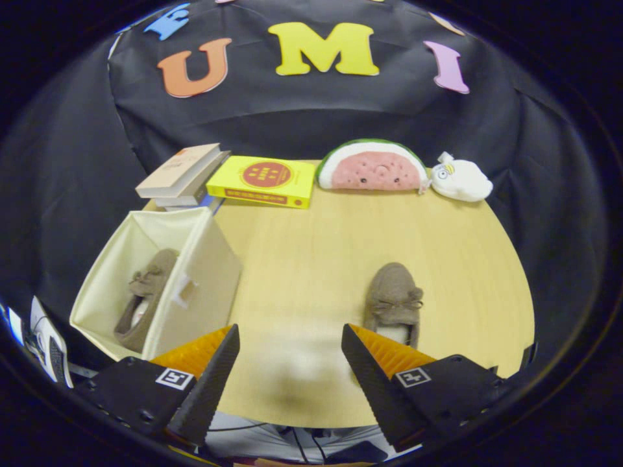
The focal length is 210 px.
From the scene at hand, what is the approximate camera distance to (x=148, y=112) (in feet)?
1.74

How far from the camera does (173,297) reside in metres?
0.16

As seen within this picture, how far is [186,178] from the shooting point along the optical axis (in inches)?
18.26

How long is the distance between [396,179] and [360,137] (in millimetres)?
335

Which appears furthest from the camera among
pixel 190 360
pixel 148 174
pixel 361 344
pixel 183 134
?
pixel 148 174

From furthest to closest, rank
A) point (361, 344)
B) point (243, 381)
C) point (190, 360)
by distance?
1. point (243, 381)
2. point (361, 344)
3. point (190, 360)

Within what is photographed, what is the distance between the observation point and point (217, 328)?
0.25 m

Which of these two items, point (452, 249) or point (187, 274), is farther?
point (452, 249)

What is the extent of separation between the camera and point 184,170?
17.95 inches

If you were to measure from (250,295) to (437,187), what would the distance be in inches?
21.70

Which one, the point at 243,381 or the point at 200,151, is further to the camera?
the point at 200,151

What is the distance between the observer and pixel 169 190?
0.41 metres

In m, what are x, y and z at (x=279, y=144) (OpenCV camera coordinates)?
(-0.118, -0.392, 0.732)

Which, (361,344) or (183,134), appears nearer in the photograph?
(361,344)

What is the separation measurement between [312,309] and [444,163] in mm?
565

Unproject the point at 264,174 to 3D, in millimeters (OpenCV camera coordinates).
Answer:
(-118, -173, 508)

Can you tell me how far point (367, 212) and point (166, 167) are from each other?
1.949 feet

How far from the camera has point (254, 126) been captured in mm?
671

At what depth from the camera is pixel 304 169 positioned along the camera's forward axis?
55.0 centimetres

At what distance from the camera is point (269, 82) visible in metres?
0.53

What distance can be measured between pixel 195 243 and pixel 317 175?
39.5 cm

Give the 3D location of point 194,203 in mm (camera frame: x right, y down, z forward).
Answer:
(-285, -85, 452)

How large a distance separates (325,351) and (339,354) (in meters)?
0.02
